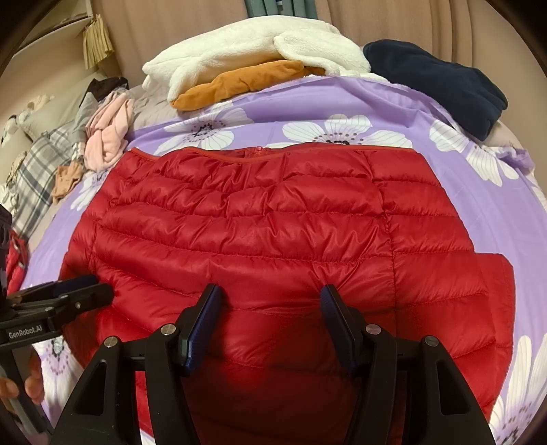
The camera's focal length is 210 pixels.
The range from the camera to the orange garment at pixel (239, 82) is 0.344 metres.
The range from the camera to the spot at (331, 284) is 0.103 metres.
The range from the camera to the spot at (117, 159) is 0.476 metres.
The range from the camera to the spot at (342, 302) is 0.091 metres.
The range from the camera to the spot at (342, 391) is 0.080 metres.
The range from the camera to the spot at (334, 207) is 0.128 metres.
